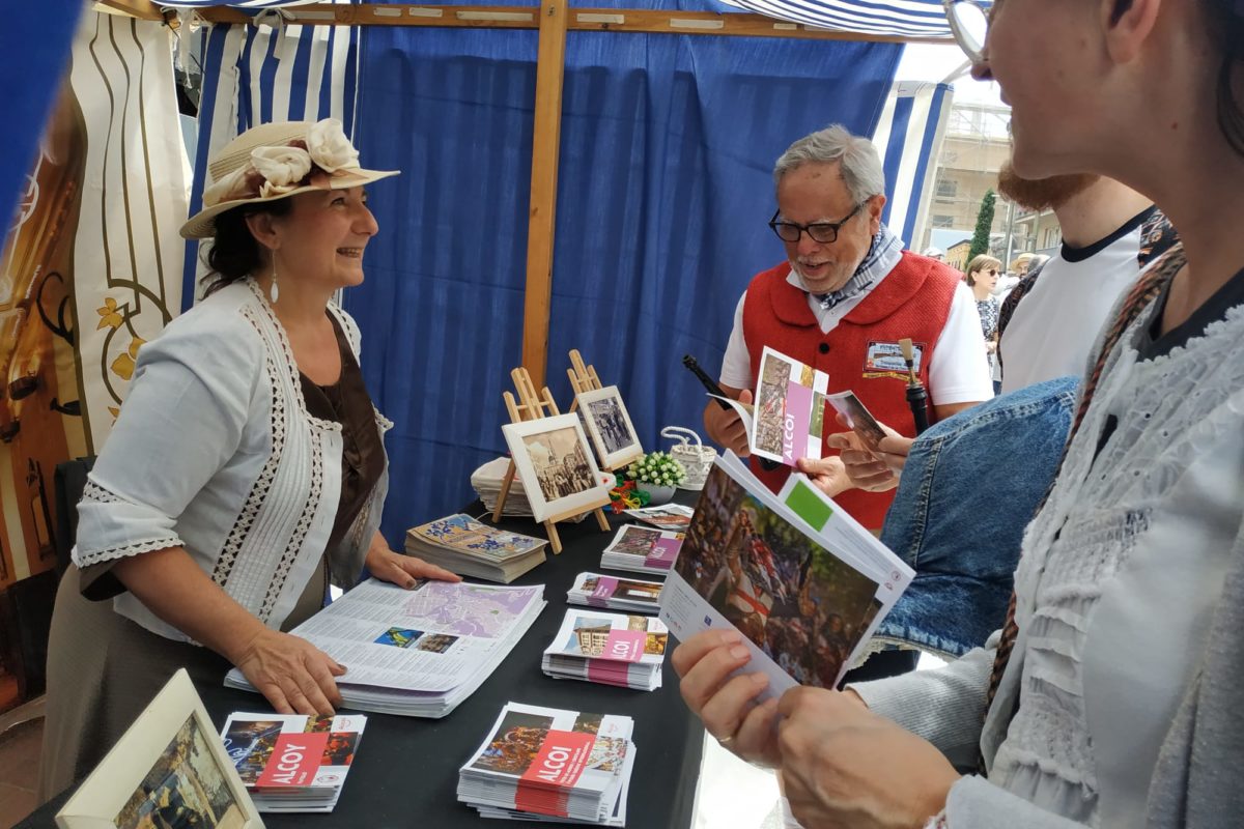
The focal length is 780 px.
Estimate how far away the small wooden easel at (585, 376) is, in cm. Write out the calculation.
Endpoints: (571, 349), (576, 410)
True size ≈ 21.4 cm
Size in the image = √((576 − 571)² + (410 − 349)²) = 61 px
Distance from the camera = focal length × true size / size in the image = 780 × 21.4 / 61 = 273.6 cm
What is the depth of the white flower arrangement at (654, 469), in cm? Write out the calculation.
Endpoints: (624, 471), (685, 476)
True size ≈ 21.1 cm
Size in the image = √((685 − 624)² + (476 − 471)²) = 61 px
Distance from the camera = focal length × true size / size in the image = 780 × 21.1 / 61 = 269.8 cm
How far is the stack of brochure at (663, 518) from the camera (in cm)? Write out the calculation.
Endpoints: (623, 510), (691, 519)
True size ≈ 21.9 cm
Size in the image = √((691 − 623)² + (519 − 510)²) = 69 px
Distance from the camera = focal length × true size / size in the image = 780 × 21.9 / 69 = 247.6 cm
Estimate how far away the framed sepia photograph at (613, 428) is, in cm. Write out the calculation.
Endpoints: (593, 389), (626, 466)
True size ≈ 28.7 cm
Size in the image = √((626 − 593)² + (466 − 389)²) = 84 px
Distance from the camera = focal length × true size / size in the image = 780 × 28.7 / 84 = 266.5 cm
